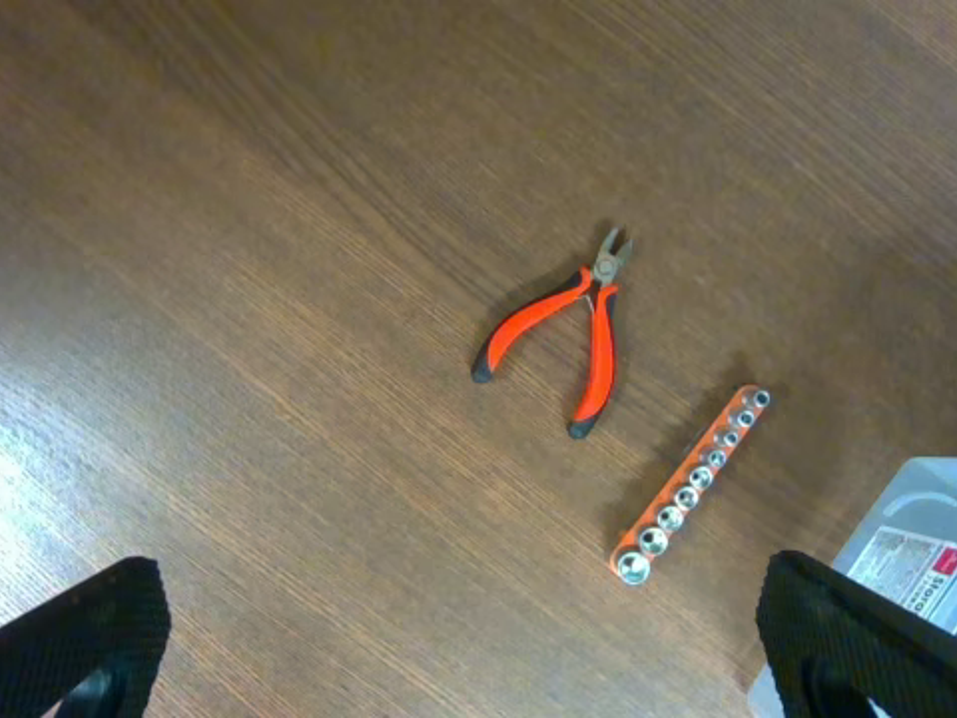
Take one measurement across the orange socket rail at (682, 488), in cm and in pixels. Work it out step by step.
Actual size: about 12.1 cm
Opposite edges: (619, 578), (756, 386)
Apparent size = sqrt((756 - 619)^2 + (578 - 386)^2) = 236 px
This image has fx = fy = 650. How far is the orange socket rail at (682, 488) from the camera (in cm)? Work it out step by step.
Distance from the camera = focal length * actual size / apparent size = 650 * 12.1 / 236 = 33.3 cm
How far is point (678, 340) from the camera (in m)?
0.347
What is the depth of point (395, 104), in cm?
35.4
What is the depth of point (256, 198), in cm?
34.8
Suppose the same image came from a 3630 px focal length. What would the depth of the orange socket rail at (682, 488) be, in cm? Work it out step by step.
Distance from the camera = focal length * actual size / apparent size = 3630 * 12.1 / 236 = 186.1 cm
